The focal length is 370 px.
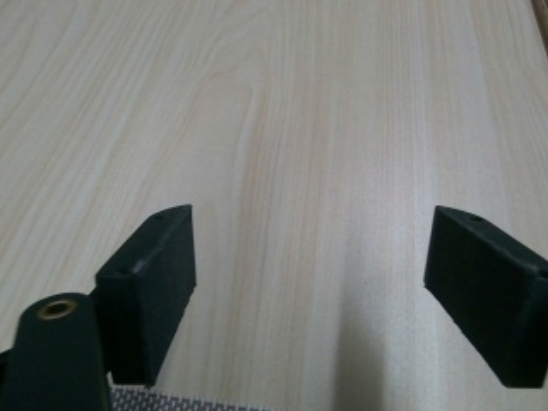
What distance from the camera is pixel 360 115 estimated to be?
18.7cm

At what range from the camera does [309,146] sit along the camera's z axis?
0.178 meters

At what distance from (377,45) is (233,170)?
4.55 inches

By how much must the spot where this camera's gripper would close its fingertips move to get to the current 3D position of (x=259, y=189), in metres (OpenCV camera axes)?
(-0.018, -0.015, 0.054)

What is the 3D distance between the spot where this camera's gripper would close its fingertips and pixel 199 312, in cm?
5.9

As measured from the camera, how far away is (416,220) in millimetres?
158

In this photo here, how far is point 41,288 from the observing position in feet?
0.486

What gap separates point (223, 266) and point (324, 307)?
0.141 ft

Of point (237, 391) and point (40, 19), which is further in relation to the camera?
point (40, 19)

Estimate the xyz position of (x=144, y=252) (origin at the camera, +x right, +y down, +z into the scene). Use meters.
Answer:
(-0.026, 0.009, 0.075)

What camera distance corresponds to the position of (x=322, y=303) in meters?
0.141

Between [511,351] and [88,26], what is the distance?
0.872ft

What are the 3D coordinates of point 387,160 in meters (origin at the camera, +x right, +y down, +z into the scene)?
(0.053, -0.021, 0.173)

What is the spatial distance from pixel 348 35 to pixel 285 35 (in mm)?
37

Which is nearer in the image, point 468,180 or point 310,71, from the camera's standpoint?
point 468,180

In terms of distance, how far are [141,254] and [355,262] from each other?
0.317 ft

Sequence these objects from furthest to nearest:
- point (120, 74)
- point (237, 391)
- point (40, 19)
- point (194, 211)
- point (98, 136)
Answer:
point (40, 19) → point (120, 74) → point (98, 136) → point (194, 211) → point (237, 391)

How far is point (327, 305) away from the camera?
0.141 m

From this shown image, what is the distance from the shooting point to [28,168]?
0.583ft

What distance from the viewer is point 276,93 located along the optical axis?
196 mm

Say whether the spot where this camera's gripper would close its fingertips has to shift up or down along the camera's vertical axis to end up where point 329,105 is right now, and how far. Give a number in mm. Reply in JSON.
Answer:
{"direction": "up", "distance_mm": 59}

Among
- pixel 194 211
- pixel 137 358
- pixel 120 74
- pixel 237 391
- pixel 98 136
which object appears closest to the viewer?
pixel 137 358

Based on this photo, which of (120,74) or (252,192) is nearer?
(252,192)

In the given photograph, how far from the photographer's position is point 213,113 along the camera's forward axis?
0.624ft

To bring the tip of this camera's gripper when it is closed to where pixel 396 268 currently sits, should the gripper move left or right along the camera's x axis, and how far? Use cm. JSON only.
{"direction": "right", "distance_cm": 3.8}

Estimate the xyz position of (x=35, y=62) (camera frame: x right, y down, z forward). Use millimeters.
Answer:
(-138, -83, 216)

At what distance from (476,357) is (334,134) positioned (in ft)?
0.363
